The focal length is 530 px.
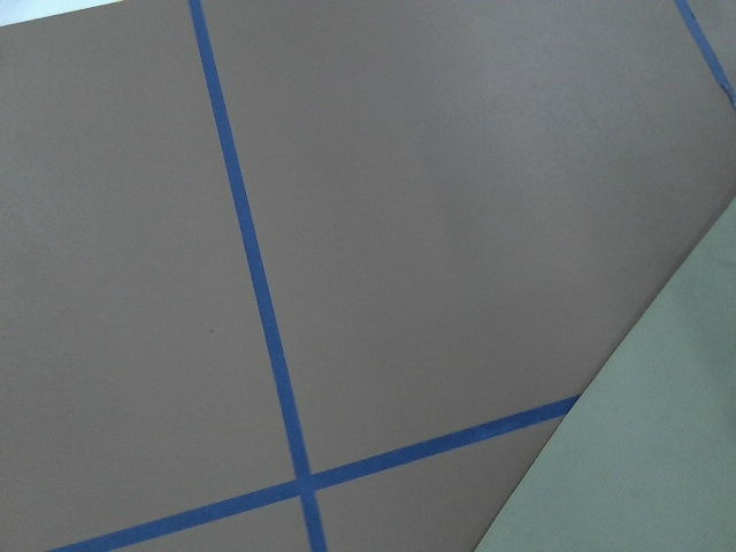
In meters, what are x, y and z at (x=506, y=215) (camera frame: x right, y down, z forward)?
(0.102, -0.047, 0.397)

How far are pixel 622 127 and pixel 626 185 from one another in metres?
0.051

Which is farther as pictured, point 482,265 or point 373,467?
point 482,265

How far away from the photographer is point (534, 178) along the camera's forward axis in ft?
1.332

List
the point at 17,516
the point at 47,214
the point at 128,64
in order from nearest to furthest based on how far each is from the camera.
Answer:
the point at 17,516, the point at 47,214, the point at 128,64

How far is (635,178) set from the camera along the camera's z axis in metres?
0.410

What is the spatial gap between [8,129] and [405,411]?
35.8cm

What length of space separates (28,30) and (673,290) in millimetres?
533

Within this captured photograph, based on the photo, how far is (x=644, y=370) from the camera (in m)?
0.369

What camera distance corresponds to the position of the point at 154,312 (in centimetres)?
36.6

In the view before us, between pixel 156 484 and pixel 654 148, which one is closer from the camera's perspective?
pixel 156 484

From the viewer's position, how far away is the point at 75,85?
0.410 metres

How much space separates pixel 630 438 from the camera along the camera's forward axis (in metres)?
0.357

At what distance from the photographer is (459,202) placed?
39.8 centimetres

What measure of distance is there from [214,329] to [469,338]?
17.6 cm

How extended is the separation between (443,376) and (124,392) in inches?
8.33

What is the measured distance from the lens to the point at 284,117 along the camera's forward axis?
0.411 meters

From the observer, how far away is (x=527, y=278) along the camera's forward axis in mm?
384

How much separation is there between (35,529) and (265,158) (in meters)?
0.286

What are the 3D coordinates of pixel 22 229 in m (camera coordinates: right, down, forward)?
(-0.245, -0.035, 0.378)

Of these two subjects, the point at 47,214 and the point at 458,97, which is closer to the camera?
the point at 47,214

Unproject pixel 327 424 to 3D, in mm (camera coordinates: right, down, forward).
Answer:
(-27, 96, 352)

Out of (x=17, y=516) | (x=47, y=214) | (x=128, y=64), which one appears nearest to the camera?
(x=17, y=516)
